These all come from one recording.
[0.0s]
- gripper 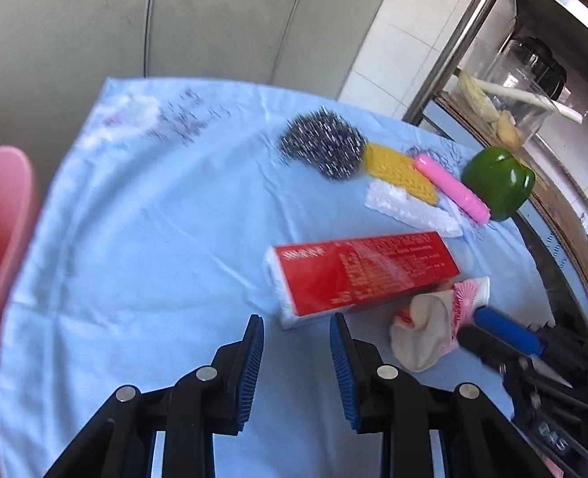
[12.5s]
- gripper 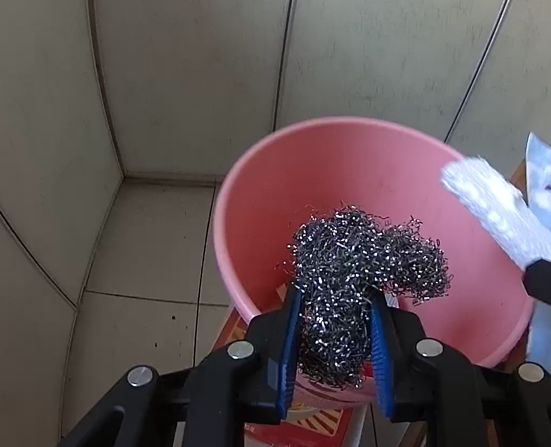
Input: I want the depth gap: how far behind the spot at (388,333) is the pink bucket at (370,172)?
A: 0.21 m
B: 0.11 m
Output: A
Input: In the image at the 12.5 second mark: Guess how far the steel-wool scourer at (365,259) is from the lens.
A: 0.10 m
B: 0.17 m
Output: A
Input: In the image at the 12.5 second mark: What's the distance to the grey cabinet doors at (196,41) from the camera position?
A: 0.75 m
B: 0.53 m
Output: B
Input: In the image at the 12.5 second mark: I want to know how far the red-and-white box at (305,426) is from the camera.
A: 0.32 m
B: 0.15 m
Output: A
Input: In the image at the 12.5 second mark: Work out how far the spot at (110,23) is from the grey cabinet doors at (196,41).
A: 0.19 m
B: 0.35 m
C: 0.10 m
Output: A
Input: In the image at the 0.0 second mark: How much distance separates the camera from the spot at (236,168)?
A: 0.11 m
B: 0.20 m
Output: B
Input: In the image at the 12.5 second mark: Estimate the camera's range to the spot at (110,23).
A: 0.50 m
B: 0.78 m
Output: A
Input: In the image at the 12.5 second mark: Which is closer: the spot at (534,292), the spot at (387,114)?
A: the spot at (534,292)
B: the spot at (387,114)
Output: A
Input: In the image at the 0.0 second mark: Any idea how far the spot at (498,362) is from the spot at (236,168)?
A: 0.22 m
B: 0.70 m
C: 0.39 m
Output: A
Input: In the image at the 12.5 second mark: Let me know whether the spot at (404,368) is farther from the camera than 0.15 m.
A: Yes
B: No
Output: B
